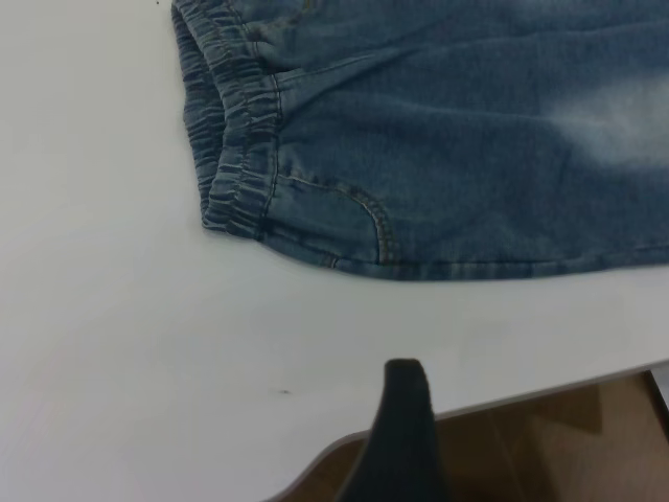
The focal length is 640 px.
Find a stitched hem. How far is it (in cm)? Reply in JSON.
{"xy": [235, 196], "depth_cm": 41.2}
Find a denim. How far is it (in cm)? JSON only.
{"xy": [429, 140], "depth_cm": 42.6}
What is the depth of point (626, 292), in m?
0.398
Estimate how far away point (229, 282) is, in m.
0.399
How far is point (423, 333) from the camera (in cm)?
38.5
